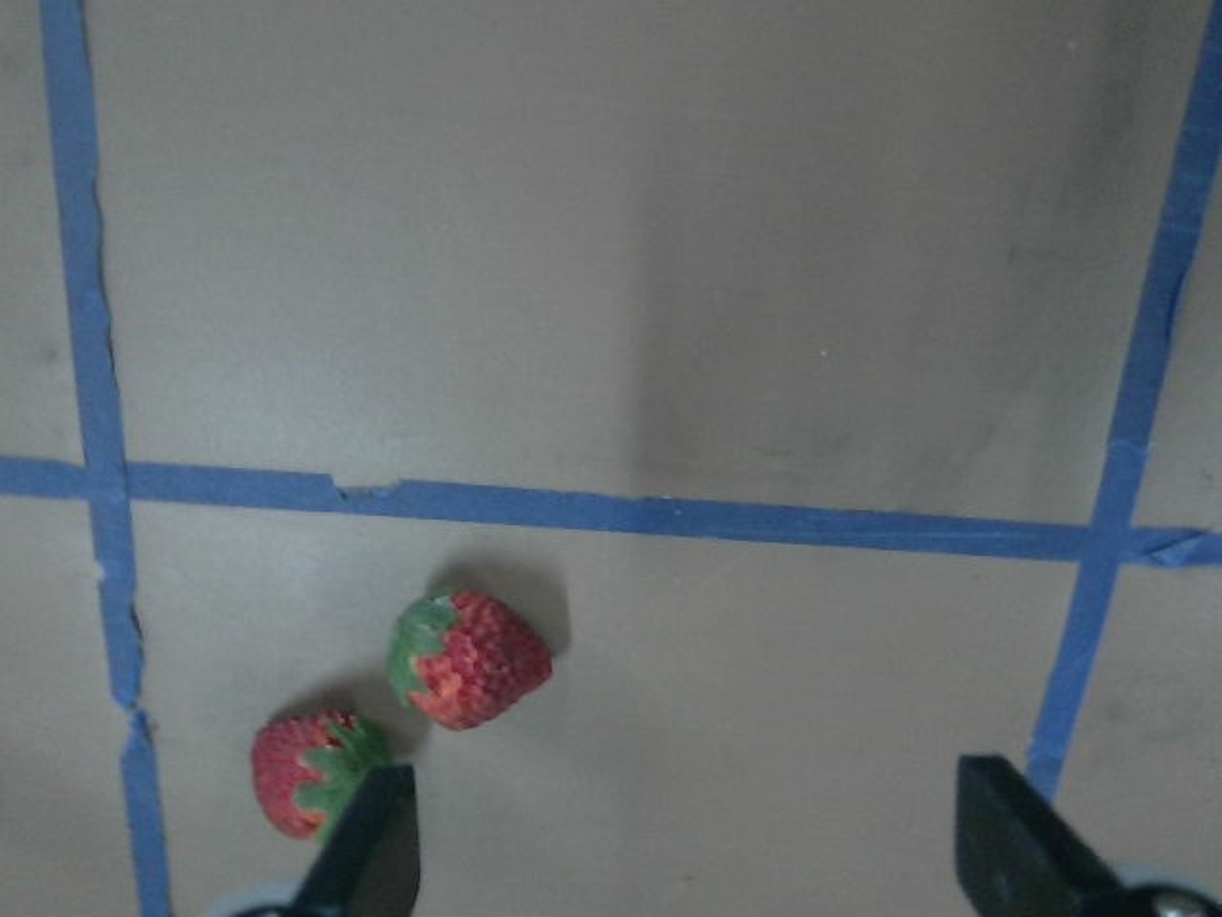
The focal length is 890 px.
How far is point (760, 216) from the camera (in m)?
0.194
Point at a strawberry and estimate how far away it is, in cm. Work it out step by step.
Location: (468, 658)
Edges: (401, 698), (516, 616)
Size in the image = √((516 − 401)² + (698 − 616)²) = 141 px
Actual size ≈ 3.2 cm
Depth = focal length × actual size / size in the image = 890 × 3.2 / 141 = 20.2 cm
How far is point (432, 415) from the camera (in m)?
0.207
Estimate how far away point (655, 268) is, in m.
0.197
